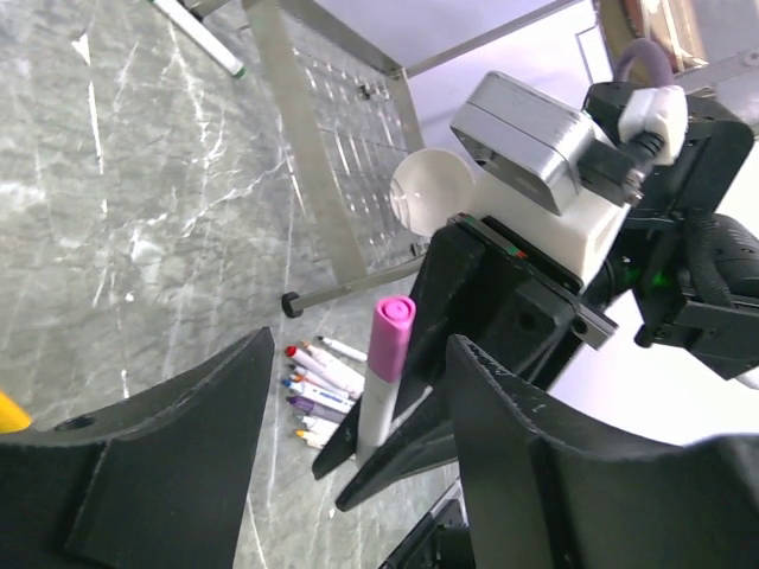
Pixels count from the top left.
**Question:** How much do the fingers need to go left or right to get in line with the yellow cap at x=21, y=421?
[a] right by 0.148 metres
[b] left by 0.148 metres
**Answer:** [b]

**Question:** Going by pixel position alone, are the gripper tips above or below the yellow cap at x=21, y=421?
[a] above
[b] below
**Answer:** [a]

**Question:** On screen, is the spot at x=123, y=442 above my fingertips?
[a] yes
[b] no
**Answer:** [b]

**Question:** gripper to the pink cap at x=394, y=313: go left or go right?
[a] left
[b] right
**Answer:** [b]

